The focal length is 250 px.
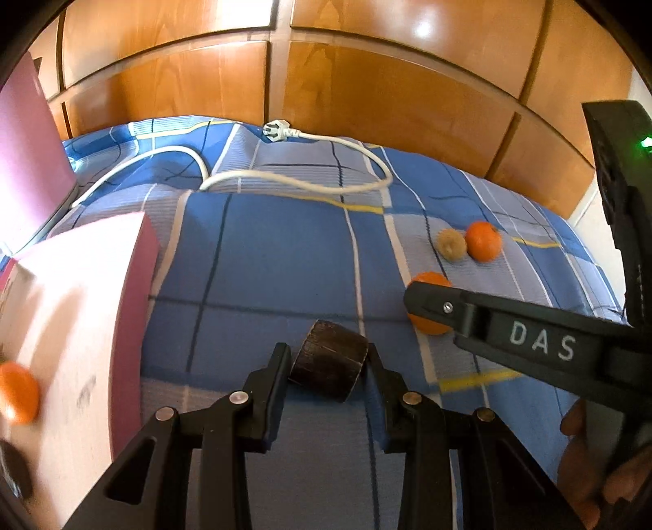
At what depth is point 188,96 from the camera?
0.230m

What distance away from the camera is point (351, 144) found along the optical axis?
10.41 inches

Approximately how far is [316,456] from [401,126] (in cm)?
38.4

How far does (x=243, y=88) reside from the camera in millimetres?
239

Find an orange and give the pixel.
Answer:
[18, 394]

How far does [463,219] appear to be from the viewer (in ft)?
0.755

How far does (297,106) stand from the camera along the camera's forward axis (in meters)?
0.271

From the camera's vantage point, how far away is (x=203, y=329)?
12.6 cm

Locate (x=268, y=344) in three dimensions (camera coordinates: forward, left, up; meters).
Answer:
(0.128, 0.030, -0.032)

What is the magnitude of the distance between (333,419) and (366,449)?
0.074 ft

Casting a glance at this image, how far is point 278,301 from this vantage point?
0.146 metres

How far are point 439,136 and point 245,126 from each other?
0.924 feet

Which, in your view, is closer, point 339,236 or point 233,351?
point 233,351

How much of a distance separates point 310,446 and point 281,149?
0.902 ft

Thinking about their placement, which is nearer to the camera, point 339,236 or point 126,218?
point 126,218

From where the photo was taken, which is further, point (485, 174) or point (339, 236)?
point (485, 174)

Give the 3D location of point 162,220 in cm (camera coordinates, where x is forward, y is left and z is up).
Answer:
(15.6, 12.1, 4.8)

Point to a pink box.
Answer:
[82, 326]

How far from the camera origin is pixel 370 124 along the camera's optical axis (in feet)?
0.970
